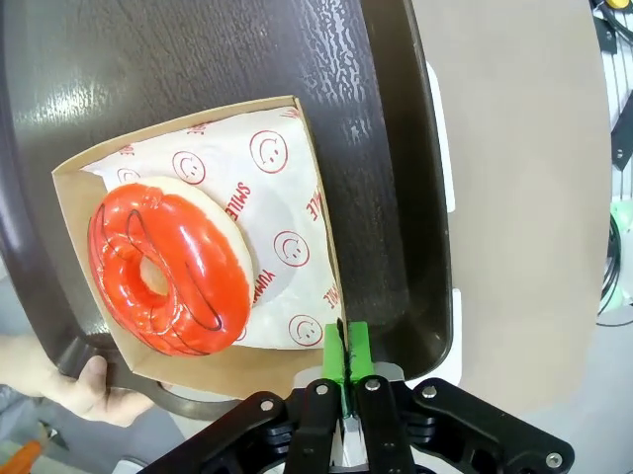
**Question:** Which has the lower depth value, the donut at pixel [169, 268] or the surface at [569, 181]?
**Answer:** Between the surface at [569, 181] and the donut at pixel [169, 268], the nearer to the camera turns out to be the donut at pixel [169, 268].

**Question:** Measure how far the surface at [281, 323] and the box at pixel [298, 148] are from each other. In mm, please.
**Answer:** The vector from the surface at [281, 323] to the box at pixel [298, 148] has a length of 88 mm.

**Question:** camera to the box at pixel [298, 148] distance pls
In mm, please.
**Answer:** The scene depth at the box at pixel [298, 148] is 134 mm.

